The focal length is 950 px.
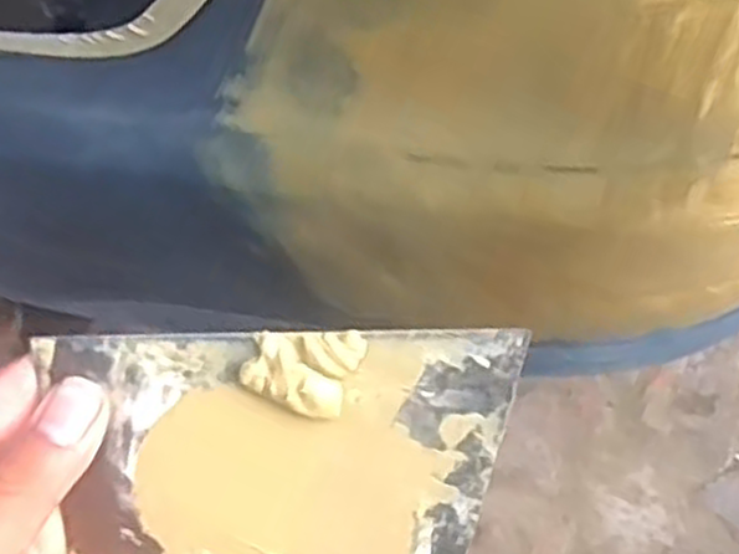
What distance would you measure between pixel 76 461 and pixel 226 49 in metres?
0.19

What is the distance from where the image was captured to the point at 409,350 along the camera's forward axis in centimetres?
26.2

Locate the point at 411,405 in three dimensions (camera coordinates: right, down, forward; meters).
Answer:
(0.012, 0.036, 0.268)

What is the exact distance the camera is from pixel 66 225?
626 mm

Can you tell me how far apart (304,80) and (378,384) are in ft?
0.57

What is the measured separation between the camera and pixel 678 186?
0.41 metres

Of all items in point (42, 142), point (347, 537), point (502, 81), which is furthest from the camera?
point (42, 142)

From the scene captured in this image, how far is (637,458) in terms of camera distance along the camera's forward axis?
3.203ft

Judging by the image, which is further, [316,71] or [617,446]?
[617,446]

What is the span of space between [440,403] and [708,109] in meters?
0.19

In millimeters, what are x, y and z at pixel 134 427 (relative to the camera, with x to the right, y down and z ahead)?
(-69, 44, 289)

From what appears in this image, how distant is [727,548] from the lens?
36.20 inches

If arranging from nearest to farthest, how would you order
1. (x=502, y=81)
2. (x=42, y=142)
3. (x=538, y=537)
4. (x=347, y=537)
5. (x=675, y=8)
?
(x=347, y=537), (x=675, y=8), (x=502, y=81), (x=42, y=142), (x=538, y=537)

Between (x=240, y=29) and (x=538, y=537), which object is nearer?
(x=240, y=29)

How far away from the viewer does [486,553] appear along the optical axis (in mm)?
941

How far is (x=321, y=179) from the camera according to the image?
45.7 centimetres

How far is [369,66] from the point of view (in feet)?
1.25

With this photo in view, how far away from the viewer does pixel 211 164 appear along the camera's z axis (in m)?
0.45

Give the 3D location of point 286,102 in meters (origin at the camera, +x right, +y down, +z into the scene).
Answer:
(-0.036, -0.076, 0.413)

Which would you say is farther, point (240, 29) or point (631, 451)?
point (631, 451)

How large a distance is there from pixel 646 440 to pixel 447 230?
1.988ft

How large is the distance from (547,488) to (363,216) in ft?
1.92
